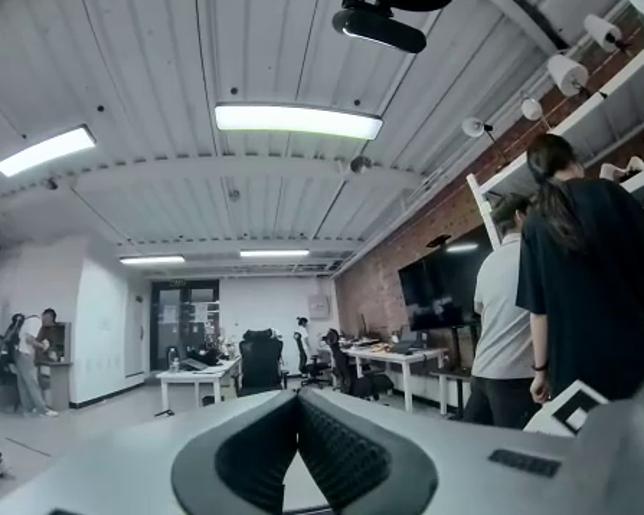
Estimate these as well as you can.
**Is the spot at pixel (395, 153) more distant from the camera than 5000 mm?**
no

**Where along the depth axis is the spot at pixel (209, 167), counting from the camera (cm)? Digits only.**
202.4

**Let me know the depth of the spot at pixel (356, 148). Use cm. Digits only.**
234.5

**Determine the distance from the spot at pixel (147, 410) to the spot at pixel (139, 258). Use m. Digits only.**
2.606

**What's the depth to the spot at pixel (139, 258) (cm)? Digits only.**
303.0

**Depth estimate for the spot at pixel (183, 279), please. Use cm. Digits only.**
466.8

